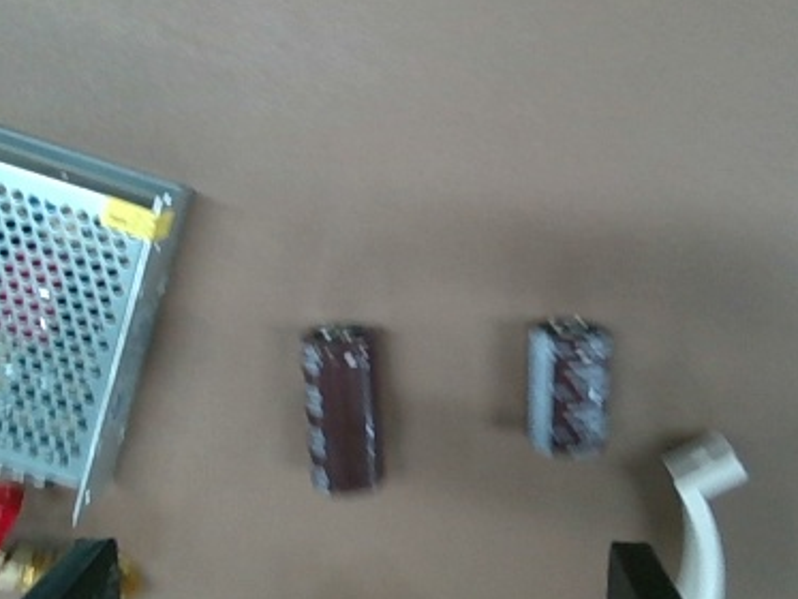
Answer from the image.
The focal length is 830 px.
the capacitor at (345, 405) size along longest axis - 65 mm.
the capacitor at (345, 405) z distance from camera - 318 mm.
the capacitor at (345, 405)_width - 28 mm.
